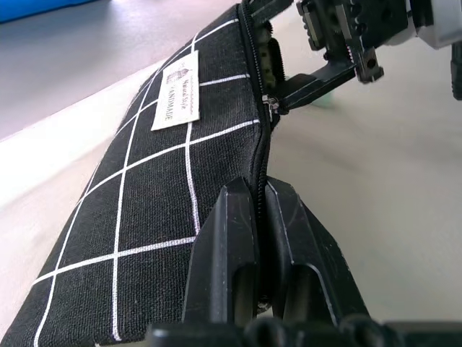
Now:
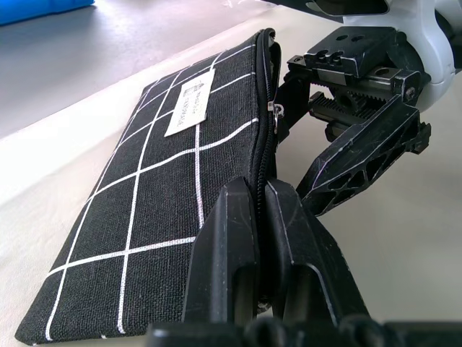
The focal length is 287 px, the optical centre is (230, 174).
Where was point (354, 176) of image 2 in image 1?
moved
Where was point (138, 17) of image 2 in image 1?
[154, 9]
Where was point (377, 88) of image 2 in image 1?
moved
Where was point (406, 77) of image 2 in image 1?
moved
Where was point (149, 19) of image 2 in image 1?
[165, 11]
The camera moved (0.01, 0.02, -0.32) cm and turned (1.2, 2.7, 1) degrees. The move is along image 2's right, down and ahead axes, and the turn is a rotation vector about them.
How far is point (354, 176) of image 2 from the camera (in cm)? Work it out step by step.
Same point in image 1: it moved, so can't triangulate
Estimated depth ≈ 11.6 cm
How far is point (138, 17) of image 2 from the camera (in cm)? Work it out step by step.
Same point in image 1: (154, 9)
Lens distortion: small
Without the rotation = (154, 9) rotated by (-1.2, -2.7, -1) degrees = (137, 16)
Shift in x = 137 − 138 = -1 px, too small to triangulate
Estimated depth ≈ 44.6 cm
